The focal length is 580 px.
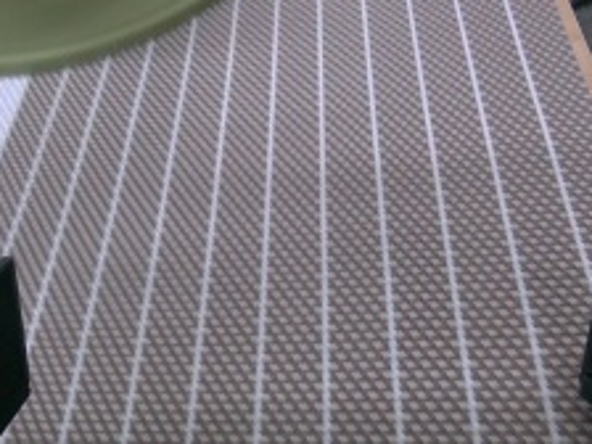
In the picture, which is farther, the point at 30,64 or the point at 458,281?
the point at 30,64

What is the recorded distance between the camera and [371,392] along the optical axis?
106mm

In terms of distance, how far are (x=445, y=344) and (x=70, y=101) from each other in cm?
12.2

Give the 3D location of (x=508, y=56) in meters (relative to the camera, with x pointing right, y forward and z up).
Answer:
(0.054, 0.152, 0.042)

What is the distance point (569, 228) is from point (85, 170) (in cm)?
11.4

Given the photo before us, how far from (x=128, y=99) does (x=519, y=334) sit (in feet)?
0.38

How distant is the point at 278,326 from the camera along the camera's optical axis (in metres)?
0.12

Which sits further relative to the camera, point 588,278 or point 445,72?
point 445,72

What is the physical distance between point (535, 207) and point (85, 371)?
0.10 metres

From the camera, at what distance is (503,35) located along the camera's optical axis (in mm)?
156

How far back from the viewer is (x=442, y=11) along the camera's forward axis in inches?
6.48

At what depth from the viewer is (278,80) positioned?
0.516ft

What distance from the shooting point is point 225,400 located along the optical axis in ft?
0.35

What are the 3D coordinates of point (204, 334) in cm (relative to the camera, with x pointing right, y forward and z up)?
(-1.9, 11.7, -2.3)

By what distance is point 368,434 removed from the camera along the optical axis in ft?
0.33

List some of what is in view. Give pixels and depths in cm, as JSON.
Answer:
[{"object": "placemat", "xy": [331, 321], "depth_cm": 11.5}, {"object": "saucer", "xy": [77, 3], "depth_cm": 18.3}]

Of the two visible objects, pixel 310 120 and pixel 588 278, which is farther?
pixel 310 120

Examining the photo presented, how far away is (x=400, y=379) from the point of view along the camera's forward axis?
0.11m
